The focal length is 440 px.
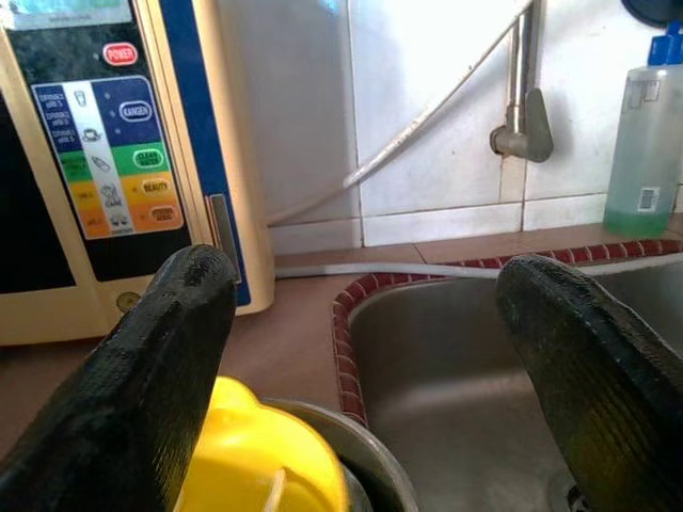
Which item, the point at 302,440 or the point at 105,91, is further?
the point at 105,91

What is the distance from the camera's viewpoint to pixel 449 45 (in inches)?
16.81

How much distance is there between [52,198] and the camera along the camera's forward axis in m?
0.274

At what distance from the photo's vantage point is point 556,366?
7.9cm

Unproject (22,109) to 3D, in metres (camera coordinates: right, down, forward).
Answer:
(-0.192, -0.085, 0.254)

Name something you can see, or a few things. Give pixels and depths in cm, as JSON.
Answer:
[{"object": "round metal bowl", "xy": [358, 469], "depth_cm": 19.7}]

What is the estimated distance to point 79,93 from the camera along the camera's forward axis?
25.5 cm

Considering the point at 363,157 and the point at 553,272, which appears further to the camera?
the point at 363,157

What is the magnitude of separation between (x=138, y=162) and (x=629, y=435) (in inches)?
11.32

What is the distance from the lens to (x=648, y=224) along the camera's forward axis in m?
0.451

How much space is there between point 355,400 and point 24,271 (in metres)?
0.240

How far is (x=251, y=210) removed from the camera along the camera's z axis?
0.306m

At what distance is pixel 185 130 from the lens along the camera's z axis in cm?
27.3

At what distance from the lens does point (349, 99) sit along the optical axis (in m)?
0.437

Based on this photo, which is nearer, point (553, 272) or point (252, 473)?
point (553, 272)

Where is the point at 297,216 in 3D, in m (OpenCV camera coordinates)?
(-0.052, -0.040, 0.473)

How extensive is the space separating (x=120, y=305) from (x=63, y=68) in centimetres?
15.7

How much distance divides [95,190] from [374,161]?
266 millimetres
